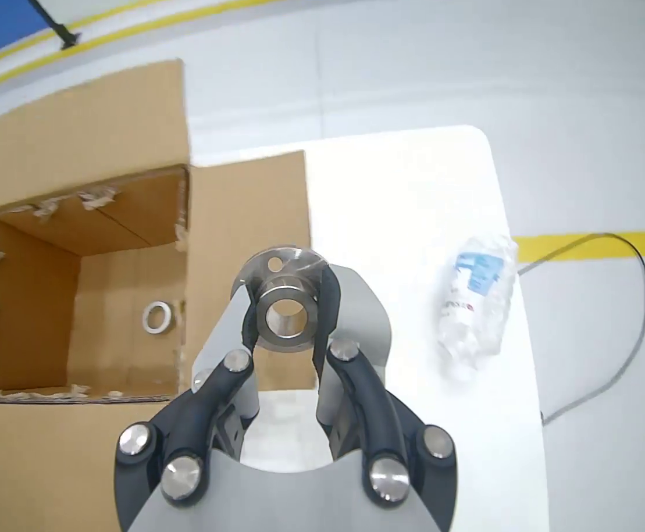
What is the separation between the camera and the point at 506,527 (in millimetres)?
311

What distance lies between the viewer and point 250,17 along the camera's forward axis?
1.54 meters

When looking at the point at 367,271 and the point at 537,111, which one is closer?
the point at 367,271

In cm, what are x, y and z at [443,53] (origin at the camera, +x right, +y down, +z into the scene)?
(54.6, -95.2, 131.6)

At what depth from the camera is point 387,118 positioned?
121.5cm

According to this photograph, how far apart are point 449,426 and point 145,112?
0.51 meters

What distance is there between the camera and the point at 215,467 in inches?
2.33

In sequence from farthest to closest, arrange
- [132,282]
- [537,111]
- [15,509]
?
[537,111] → [132,282] → [15,509]

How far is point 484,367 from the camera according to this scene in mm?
363

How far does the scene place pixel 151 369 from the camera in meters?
0.39

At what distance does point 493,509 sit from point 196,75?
188.2 centimetres

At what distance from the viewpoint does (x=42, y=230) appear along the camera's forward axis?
14.26 inches

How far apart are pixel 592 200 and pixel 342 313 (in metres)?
1.35

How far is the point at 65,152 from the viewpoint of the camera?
0.30 m

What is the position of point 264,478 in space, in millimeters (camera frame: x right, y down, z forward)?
(-12, 45, 56)

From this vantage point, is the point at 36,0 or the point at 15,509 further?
the point at 36,0

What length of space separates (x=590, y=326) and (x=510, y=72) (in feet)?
3.52

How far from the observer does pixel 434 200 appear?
438 millimetres

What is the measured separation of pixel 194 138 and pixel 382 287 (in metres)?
1.27

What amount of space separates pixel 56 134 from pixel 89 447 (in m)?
0.35

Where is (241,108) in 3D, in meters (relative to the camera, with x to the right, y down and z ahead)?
(-0.385, -0.727, 1.318)

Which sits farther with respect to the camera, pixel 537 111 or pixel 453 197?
pixel 537 111

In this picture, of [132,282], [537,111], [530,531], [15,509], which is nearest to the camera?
[15,509]
